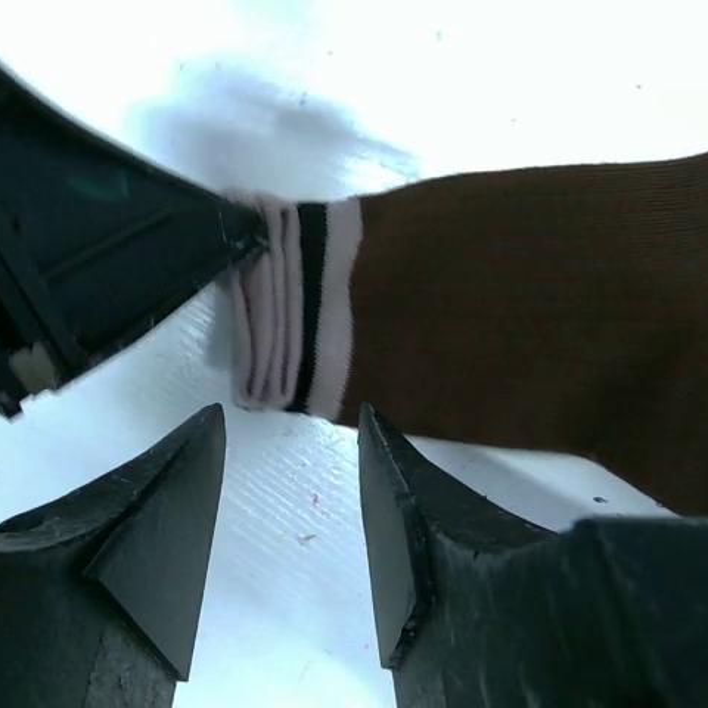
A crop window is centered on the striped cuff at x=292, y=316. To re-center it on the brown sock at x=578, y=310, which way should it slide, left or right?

Right

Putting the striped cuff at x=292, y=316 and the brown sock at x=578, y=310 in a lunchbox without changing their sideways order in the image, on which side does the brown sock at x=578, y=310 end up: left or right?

Right

